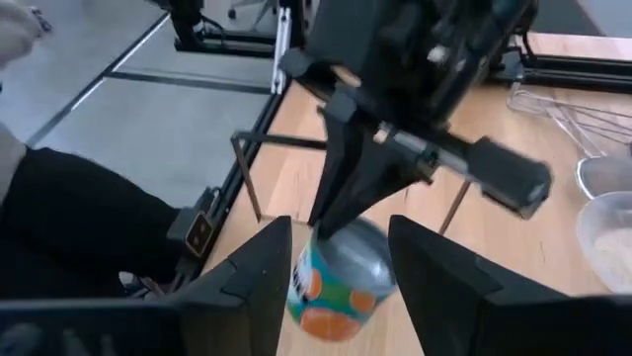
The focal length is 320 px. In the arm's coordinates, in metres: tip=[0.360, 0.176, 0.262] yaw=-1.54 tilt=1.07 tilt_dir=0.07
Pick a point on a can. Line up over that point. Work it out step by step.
Can: at (343, 276)
Where the gripper would land: (346, 323)
Error right in the picture ≈ 0.000 m
Error up in the picture ≈ 0.022 m
Picture right, in the arm's axes = (cos(yaw), sin(yaw)) = (cos(-1.54), sin(-1.54)) = (0.031, -1.000)
Picture up, in the arm's axes = (-sin(yaw), cos(yaw)) = (1.000, 0.031)
Move = error right × picture right + error up × picture up = 0.000 × (0.031, -1.000) + 0.022 × (1.000, 0.031) = (0.022, 0.001) m
New position = tip + move = (0.360, 0.176) + (0.022, 0.001) = (0.382, 0.177) m
Length of the move = √(0.022² + 0.001²) = 0.022 m
Lined up to begin with (within 0.02 m)? 0.022 ≥ 0.02, so no
